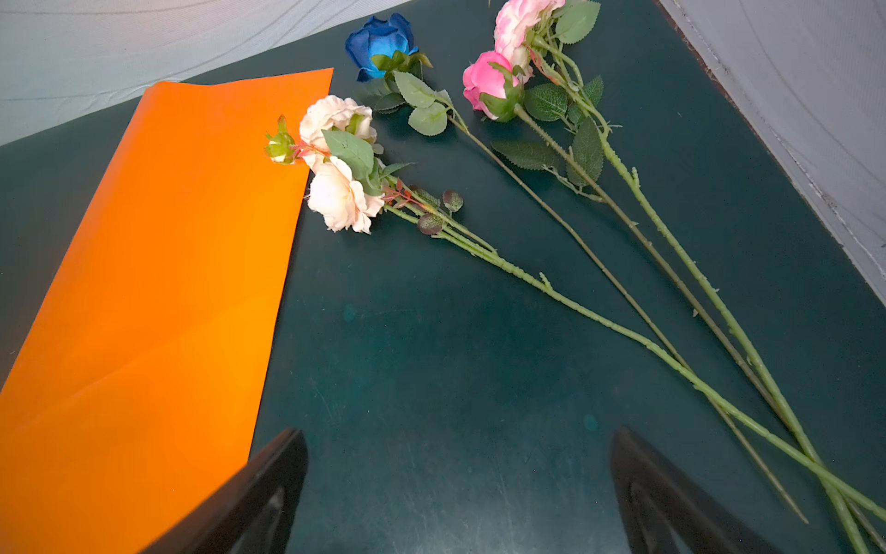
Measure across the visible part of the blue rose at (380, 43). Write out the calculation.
Actual span ≈ 7.0 cm
Edges: (355, 63), (409, 23)
Span in pixels = √((409 − 355)² + (63 − 23)²) = 67 px
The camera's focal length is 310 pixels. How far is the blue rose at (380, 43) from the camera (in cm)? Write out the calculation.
Depth = focal length × actual span ÷ span in pixels = 310 × 7.0 ÷ 67 = 32.4 cm
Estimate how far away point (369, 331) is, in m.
0.271
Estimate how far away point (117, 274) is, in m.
0.342
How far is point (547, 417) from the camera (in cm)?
22.6
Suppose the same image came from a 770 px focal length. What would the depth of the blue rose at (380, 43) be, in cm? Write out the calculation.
Depth = focal length × actual span ÷ span in pixels = 770 × 7.0 ÷ 67 = 80.4 cm
